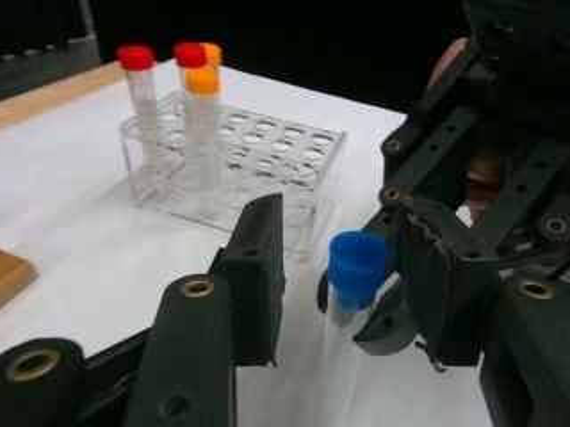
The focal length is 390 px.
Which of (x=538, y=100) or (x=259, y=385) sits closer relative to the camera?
(x=538, y=100)

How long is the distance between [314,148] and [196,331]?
0.244 meters

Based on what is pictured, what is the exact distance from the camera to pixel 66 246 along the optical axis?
0.291 metres

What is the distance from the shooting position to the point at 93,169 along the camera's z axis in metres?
0.367

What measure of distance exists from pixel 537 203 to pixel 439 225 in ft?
0.208

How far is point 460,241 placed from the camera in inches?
2.94

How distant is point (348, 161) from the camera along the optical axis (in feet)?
1.356

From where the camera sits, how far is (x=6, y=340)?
231mm

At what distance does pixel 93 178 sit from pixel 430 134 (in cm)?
30.6

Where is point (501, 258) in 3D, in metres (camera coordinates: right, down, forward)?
(0.069, 0.015, 0.119)

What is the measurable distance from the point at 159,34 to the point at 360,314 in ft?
5.150

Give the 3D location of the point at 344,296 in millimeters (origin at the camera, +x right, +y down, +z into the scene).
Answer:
(17, 24, 109)

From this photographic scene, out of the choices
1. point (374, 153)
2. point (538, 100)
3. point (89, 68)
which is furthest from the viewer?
point (89, 68)

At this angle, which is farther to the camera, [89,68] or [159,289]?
[89,68]

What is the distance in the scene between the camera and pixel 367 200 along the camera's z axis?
361 millimetres

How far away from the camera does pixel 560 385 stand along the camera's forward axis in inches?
1.83

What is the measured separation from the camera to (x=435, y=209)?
0.089 m

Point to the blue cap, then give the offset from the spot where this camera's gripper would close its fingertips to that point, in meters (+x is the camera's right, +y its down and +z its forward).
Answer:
(357, 262), offset (0.003, 0.005, -0.010)
